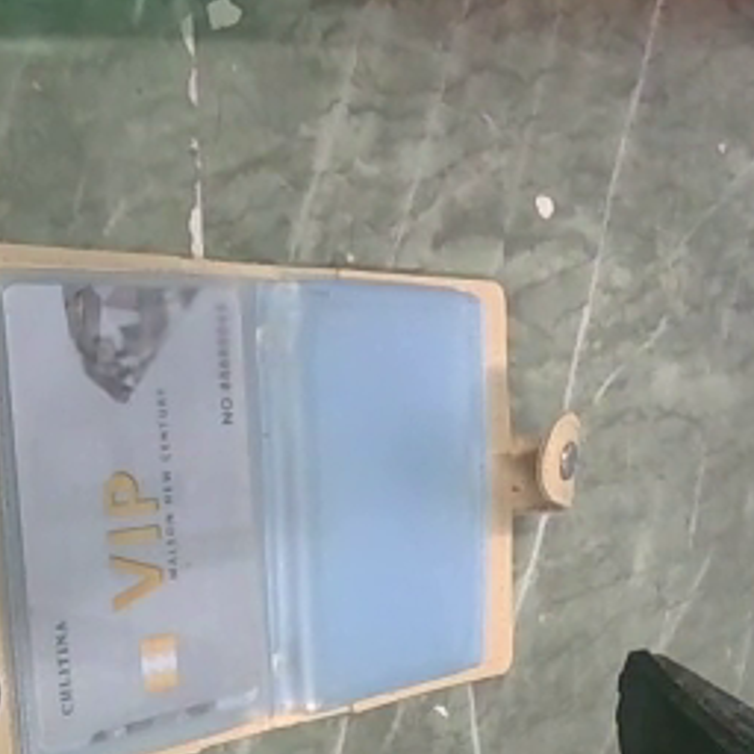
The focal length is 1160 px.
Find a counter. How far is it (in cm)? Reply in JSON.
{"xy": [734, 175], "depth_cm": 38.5}
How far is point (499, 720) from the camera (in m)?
0.321
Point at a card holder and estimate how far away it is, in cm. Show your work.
Position in the image: (219, 513)
Endpoints: (230, 263), (270, 730)
Size in the image = √((270 - 230)² + (730 - 263)²) = 469 px
Physical size ≈ 10.4 cm
Distance = focal length × physical size / size in the image = 1160 × 10.4 / 469 = 25.7 cm
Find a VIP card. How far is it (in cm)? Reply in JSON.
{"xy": [131, 531], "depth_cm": 23.6}
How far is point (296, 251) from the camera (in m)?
0.262
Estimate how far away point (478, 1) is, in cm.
29.8
